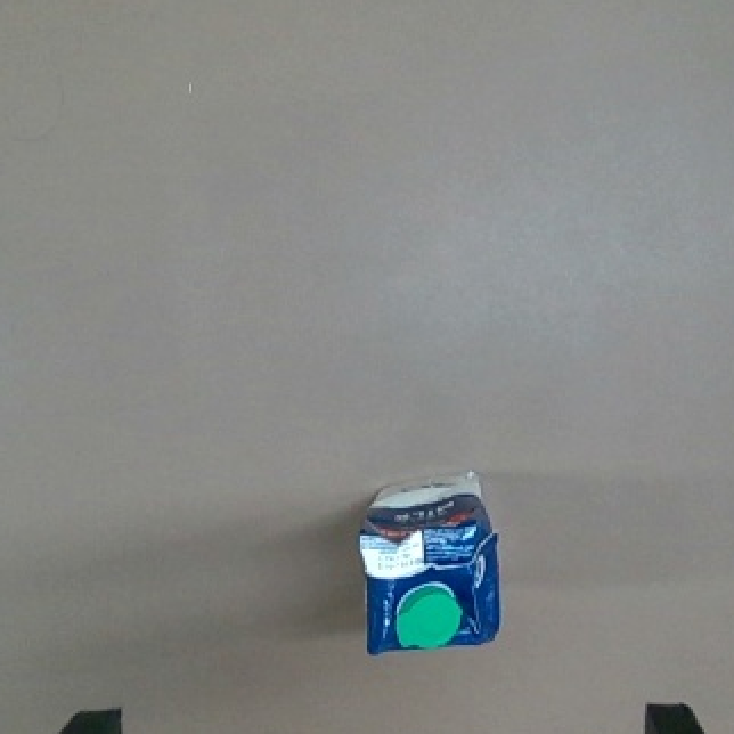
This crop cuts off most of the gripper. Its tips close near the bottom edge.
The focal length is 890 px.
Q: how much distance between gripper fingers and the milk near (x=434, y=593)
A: About 287 mm.
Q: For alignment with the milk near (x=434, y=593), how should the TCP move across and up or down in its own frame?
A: 9 mm right, 71 mm down.
